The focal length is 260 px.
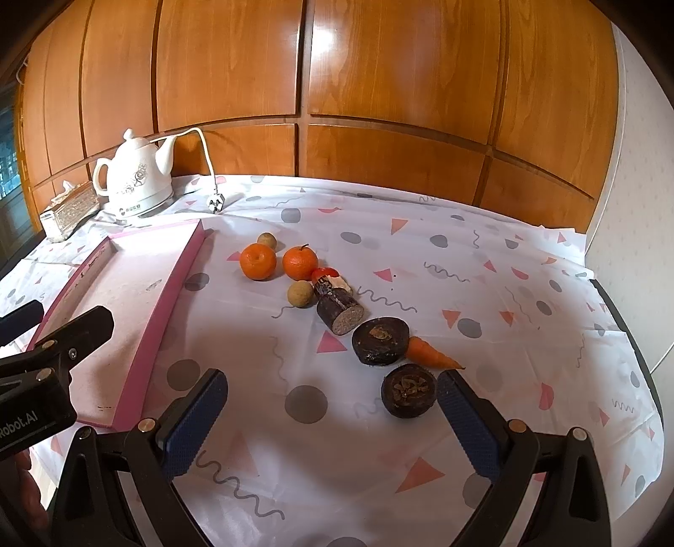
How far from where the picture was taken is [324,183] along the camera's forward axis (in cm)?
48.4

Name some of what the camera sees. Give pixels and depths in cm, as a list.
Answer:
- dark cut cylinder (339, 310): 21.6 cm
- shallow pink-rimmed tray (185, 261): 27.1 cm
- small carrot (430, 354): 20.6 cm
- patterned cloth (485, 316): 26.7 cm
- small red tomato (322, 272): 27.2 cm

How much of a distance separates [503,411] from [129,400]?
0.296 m

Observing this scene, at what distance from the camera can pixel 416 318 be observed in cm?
25.8

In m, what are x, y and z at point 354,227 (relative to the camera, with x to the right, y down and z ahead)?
(0.035, -0.101, 0.381)

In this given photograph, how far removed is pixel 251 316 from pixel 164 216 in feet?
0.972

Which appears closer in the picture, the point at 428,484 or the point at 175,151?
the point at 428,484

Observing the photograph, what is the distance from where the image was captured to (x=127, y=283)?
0.254m

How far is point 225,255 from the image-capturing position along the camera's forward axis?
312 millimetres

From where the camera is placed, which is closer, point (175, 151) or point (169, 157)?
point (169, 157)

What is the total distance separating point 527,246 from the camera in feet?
1.163

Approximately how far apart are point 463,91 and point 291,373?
0.540m

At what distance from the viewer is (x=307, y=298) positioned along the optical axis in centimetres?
24.9

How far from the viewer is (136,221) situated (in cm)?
40.3

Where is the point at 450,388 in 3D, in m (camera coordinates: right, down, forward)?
(0.048, 0.038, 0.093)

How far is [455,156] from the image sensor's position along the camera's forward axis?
42.3 cm

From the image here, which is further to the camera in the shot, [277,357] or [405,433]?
[277,357]

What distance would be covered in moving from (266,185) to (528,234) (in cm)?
56.7
